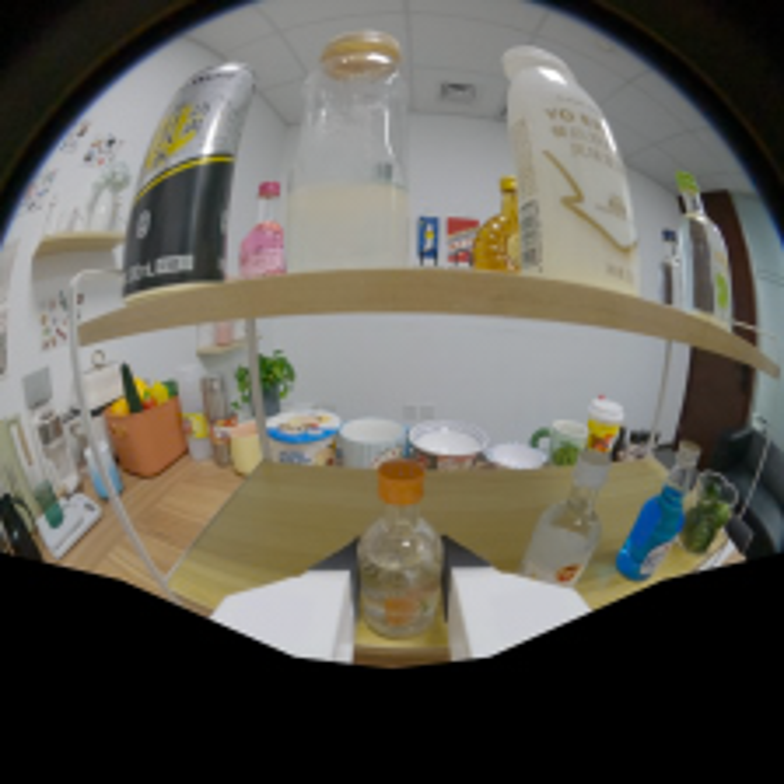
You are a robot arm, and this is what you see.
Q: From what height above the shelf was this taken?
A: 16.0 cm
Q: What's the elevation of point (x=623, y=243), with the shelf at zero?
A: 19.0 cm
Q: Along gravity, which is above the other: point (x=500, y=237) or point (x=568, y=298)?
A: Point (x=500, y=237)
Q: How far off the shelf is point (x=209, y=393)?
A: 0.0 cm
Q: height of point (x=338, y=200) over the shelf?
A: 19.5 cm
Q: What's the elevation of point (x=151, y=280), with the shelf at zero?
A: 17.8 cm
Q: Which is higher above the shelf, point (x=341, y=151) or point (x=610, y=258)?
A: Point (x=341, y=151)
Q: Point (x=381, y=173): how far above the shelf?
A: 20.6 cm
